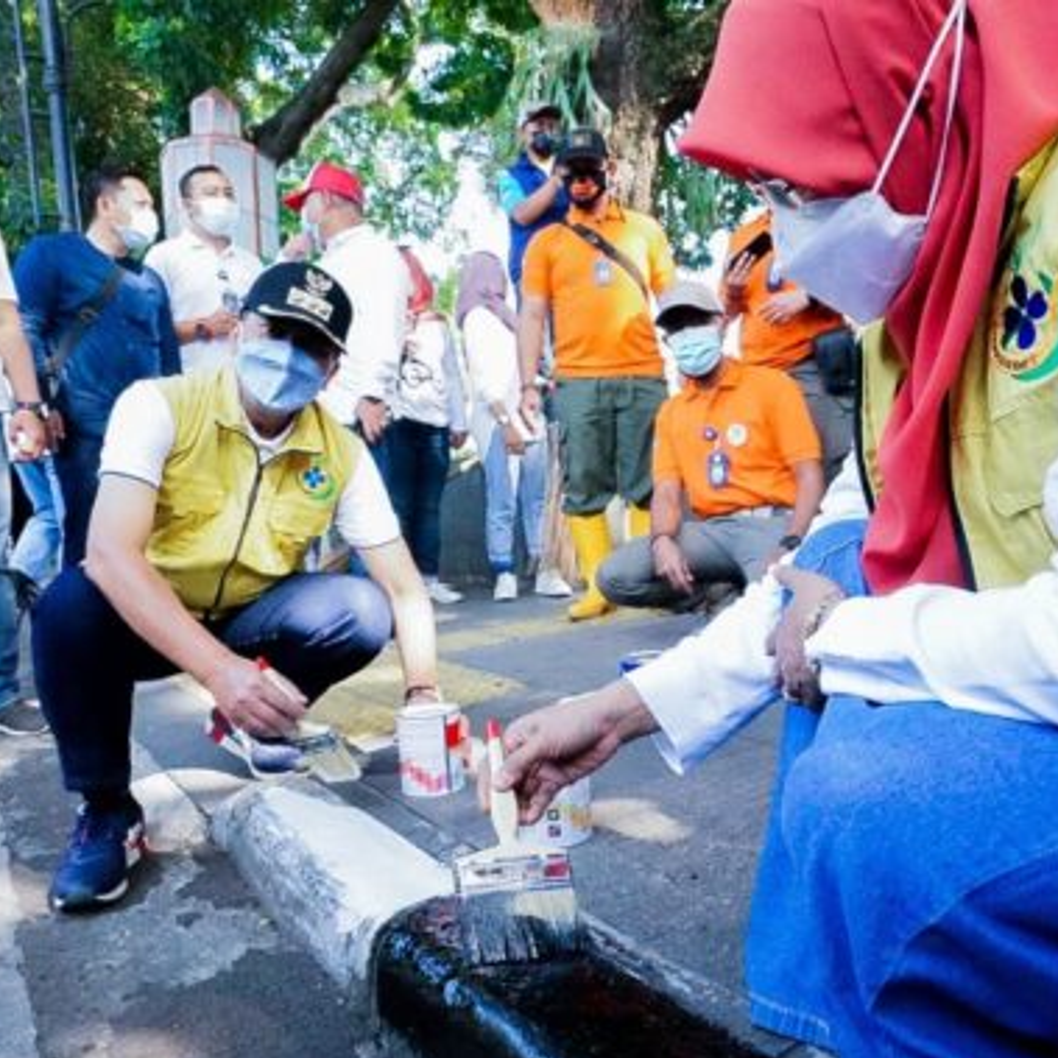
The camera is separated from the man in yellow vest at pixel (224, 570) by 2.28 meters.
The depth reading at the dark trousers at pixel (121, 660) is 2.10 meters.
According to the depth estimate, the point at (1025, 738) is 1.07 meters from the camera.
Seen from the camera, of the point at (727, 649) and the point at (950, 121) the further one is the point at (727, 649).
